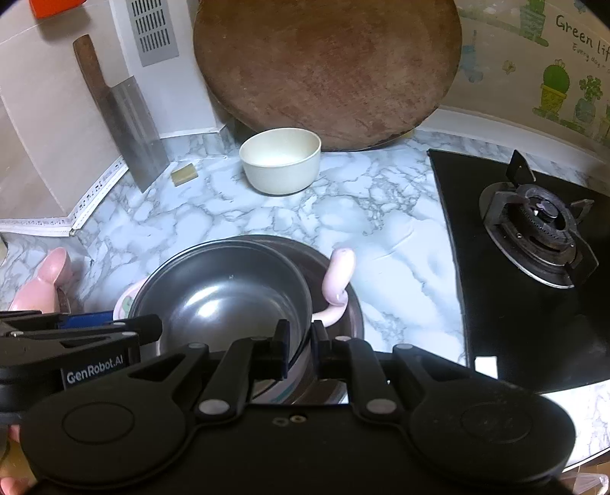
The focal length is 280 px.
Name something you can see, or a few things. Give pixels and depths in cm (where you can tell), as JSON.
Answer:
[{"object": "black gas hob", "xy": [534, 236], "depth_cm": 27.1}, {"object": "round wooden board", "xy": [328, 69], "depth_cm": 33.6}, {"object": "cream bowl", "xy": [280, 160]}, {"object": "cleaver", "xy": [126, 118], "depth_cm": 36.4}, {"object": "steel bowl", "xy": [225, 301], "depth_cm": 19.9}, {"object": "larger steel plate", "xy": [352, 323]}]

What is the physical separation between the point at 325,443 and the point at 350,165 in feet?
1.410

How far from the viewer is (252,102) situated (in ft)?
1.274

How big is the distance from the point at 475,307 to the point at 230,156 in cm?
44.5

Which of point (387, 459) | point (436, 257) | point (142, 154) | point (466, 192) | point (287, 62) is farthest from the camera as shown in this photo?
point (142, 154)

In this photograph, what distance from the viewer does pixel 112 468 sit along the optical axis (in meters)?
0.031

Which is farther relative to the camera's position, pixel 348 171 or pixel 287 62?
pixel 348 171

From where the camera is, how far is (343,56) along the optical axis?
31.7cm

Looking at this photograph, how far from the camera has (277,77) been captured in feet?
1.155

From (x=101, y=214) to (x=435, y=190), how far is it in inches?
20.19

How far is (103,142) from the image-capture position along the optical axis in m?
0.351

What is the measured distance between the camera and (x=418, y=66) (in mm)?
310

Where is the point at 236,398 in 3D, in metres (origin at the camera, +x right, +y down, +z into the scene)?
(-0.014, 0.032, 0.059)

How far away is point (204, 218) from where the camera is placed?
37.9cm

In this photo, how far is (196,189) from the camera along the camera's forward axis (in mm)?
425

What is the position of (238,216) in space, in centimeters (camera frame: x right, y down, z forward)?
(-8.2, -5.8, 37.4)

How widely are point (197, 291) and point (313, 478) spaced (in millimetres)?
177

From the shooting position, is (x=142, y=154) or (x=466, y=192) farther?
(x=142, y=154)
